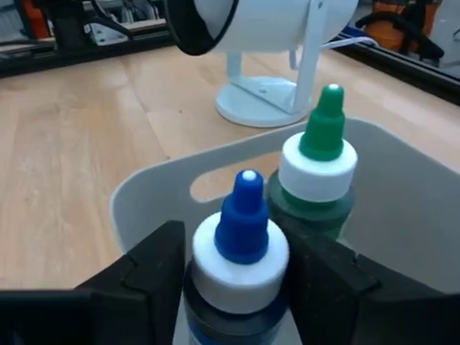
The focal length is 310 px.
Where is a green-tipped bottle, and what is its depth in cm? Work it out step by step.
Pixel: (310, 193)
Opposite edges: (282, 153), (355, 165)
Apparent span = √((355 − 282)² + (165 − 153)²) = 74 px
True span ≈ 2.6 cm
Distance from the camera = focal length × true span / apparent span = 310 × 2.6 / 74 = 10.9 cm
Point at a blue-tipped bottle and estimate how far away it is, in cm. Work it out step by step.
Pixel: (235, 301)
Opposite edges: (192, 255), (288, 260)
Apparent span = √((288 − 192)² + (260 − 255)²) = 96 px
True span ≈ 2.6 cm
Distance from the camera = focal length × true span / apparent span = 310 × 2.6 / 96 = 8.4 cm
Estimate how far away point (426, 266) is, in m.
0.157
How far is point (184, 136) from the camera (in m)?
0.313
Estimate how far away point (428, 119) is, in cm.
30.9
